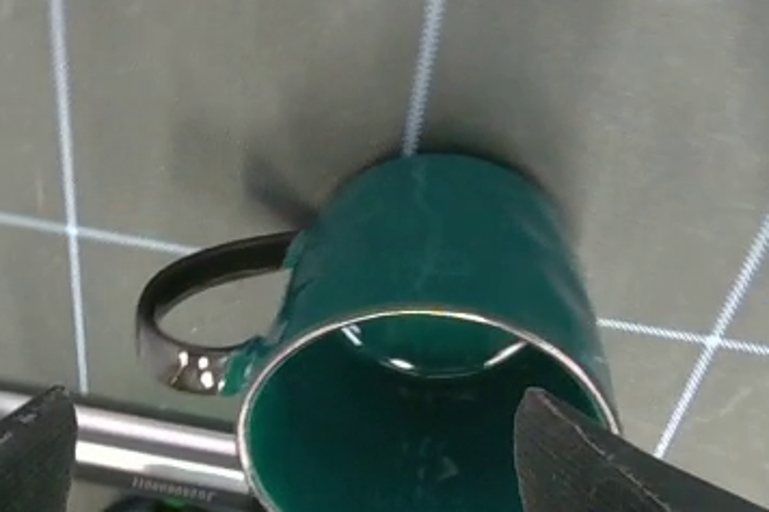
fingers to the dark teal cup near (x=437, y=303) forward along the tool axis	32 mm.
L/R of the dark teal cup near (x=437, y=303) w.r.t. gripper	Right.
